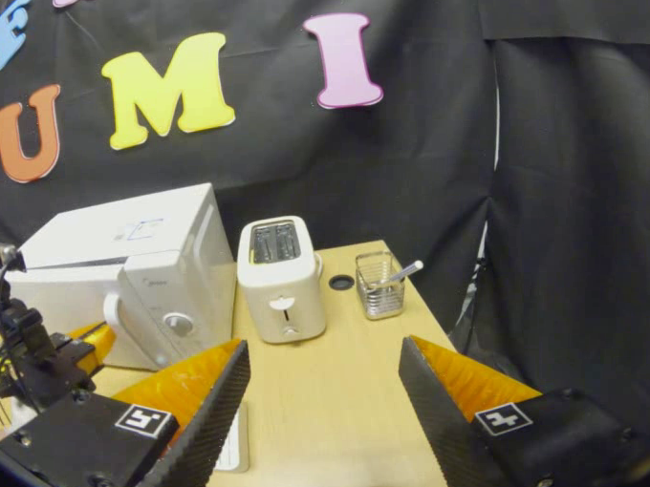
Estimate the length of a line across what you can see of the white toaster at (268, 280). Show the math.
Actual size ≈ 12.1 cm
Endpoints: (238, 283), (319, 276)
Size in the image = sqrt((319 - 238)^2 + (283 - 276)^2) = 81 px
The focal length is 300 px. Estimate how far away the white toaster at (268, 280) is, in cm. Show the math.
Distance = focal length * actual size / size in the image = 300 * 12.1 / 81 = 44.8 cm
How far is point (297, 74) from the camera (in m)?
0.681
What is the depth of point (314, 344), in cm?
48.8
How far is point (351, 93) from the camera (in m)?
0.706
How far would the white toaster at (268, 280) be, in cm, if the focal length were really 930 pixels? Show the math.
Distance = focal length * actual size / size in the image = 930 * 12.1 / 81 = 138.9 cm
